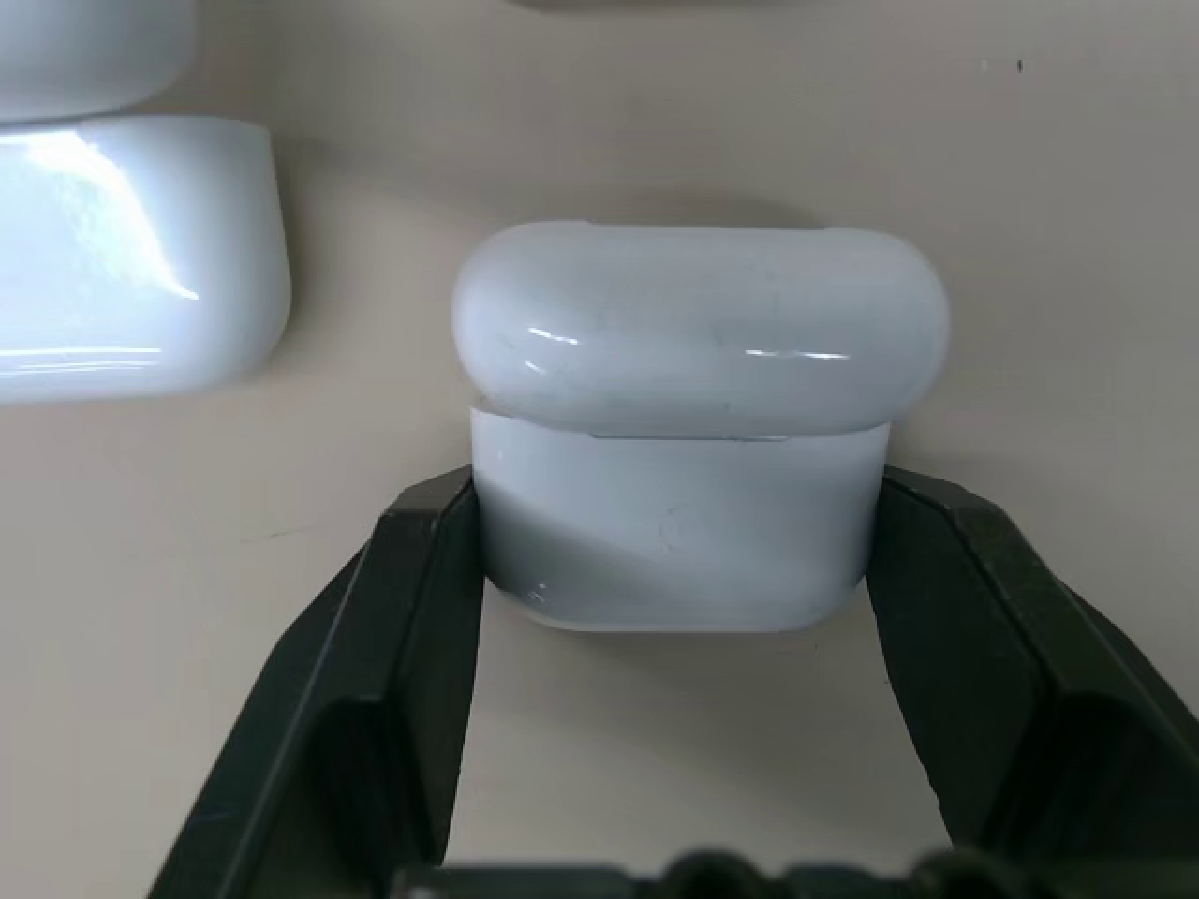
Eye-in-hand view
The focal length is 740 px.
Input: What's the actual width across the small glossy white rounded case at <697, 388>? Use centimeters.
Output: 4.7 centimetres
